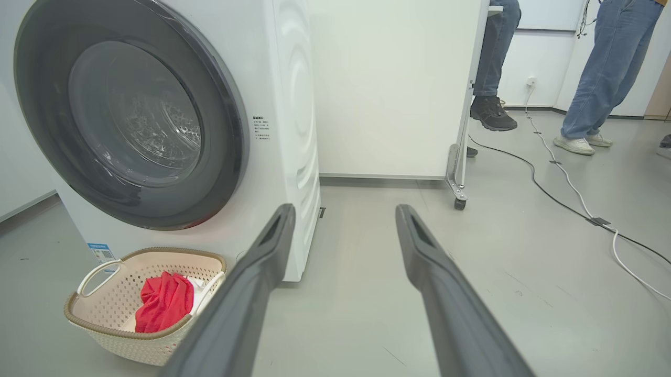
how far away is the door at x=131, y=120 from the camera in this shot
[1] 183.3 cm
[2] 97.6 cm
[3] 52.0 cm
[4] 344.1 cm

[3]

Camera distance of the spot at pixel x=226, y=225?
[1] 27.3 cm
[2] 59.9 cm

[2]

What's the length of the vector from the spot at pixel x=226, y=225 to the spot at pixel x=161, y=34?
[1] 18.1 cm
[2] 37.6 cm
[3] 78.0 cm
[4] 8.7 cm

[2]

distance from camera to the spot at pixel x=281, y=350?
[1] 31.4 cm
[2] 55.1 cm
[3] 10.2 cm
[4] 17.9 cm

[2]

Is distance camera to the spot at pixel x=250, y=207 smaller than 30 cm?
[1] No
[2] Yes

[1]

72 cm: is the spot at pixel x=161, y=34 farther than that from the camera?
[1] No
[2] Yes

[1]

